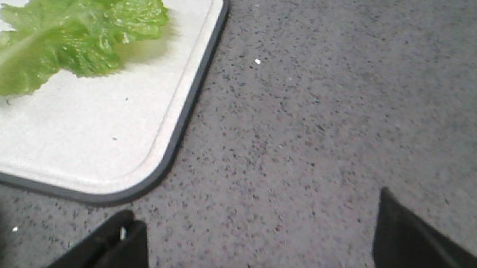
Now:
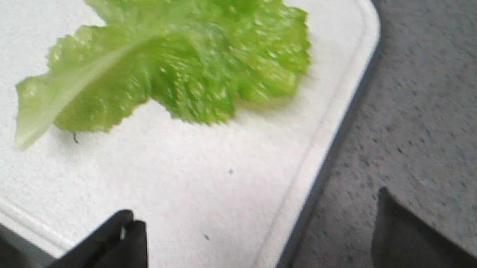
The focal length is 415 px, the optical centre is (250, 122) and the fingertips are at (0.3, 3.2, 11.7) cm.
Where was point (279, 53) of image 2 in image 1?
[146, 19]
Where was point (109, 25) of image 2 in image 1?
[22, 30]
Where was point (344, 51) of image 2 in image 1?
[200, 16]
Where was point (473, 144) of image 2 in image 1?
[302, 53]
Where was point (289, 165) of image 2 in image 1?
[169, 87]
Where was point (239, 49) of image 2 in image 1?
[117, 21]
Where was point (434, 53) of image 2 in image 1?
[267, 8]
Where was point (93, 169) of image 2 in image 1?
[24, 117]
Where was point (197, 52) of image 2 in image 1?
[85, 26]
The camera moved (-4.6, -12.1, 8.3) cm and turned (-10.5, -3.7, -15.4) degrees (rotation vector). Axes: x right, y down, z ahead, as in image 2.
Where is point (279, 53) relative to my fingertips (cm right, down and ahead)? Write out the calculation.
Match in image 1: (146, 19)
Lens distortion: small
Corrected for the turn = (146, 19) rotated by (10.5, 3.7, 15.4) degrees = (211, -86)
Disparity in y = -86 - 53 = -139 px
Pixels from centre = -86 - 122 = -208 px
Depth = (focal length * move down - pixels from centre * move ahead) / disparity = (415 * (-12.1) - (-208) * 8.3) / (-139) = (-5021.5 - (-1726.4)) / (-139) = -3295.1 / (-139) = 23.7 cm
Right of the camera = (x - centre x) * depth / focal length = (279 - 250) * 23.7 / 415 = 1.7 cm
Down from the camera = (y - centre y) * depth / focal length = (53 - 122) * 23.7 / 415 = -3.9 cm
From the fingertips = (right, down, depth) - fingertips = (1.7, -3.9, 23.7) - (0.3, 3.2, 11.7) = (1.4, -7.1, 12.0) cm
Is that point where the fingertips would close? no
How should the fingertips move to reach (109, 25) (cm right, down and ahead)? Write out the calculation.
Match in image 1: (22, 30)
Lens distortion: small
Corrected for the turn = (22, 30) rotated by (10.5, 3.7, 15.4) degrees = (84, -107)
Disparity in y = -107 - 25 = -132 px
Pixels from centre = -107 - 122 = -229 px
Depth = (focal length * move down - pixels from centre * move ahead) / disparity = (415 * (-12.1) - (-229) * 8.3) / (-132) = (-5021.5 - (-1900.7)) / (-132) = -3120.8 / (-132) = 23.6 cm
Right of the camera = (x - centre x) * depth / focal length = (109 - 250) * 23.6 / 415 = -8.0 cm
Down from the camera = (y - centre y) * depth / focal length = (25 - 122) * 23.6 / 415 = -5.5 cm
From the fingertips = (right, down, depth) - fingertips = (-8.0, -5.5, 23.6) - (0.3, 3.2, 11.7) = (-8.3, -8.7, 11.9) cm
Is that point where the fingertips would close? no
